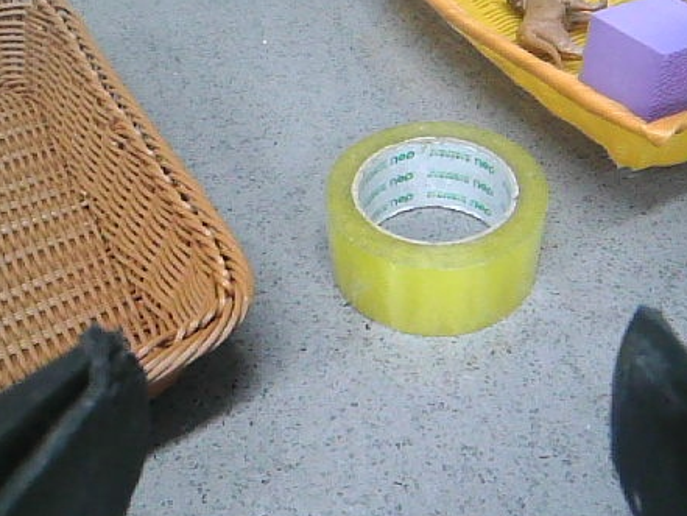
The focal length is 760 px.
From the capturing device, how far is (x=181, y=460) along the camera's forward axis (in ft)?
1.090

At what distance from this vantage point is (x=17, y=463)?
78 millimetres

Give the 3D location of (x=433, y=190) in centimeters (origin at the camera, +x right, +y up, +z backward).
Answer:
(5.1, 3.8, -42.6)

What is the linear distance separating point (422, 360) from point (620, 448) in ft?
0.860

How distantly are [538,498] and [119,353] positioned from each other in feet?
0.825

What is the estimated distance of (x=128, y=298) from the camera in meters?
0.377

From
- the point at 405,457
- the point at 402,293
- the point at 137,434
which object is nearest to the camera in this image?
the point at 137,434

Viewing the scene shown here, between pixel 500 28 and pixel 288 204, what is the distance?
0.225 metres

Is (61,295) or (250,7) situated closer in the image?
(61,295)

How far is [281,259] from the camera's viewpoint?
1.352 feet

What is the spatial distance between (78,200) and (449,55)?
272 millimetres

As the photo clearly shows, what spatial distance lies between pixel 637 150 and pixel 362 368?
0.597 feet

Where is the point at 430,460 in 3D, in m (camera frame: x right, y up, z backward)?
(0.037, -0.085, -0.323)

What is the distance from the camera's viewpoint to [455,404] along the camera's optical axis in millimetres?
341

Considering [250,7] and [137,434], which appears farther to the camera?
[250,7]

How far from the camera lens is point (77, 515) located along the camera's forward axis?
0.284ft

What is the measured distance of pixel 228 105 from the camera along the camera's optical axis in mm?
518

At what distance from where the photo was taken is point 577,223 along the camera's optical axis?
0.415 meters

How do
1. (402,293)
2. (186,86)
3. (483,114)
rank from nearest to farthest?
(402,293)
(483,114)
(186,86)

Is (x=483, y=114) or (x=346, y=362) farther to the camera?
(x=483, y=114)

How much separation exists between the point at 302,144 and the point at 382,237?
0.153 m

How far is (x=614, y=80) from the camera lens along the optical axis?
429 mm

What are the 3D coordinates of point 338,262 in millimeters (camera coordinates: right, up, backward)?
(-2, -2, -373)
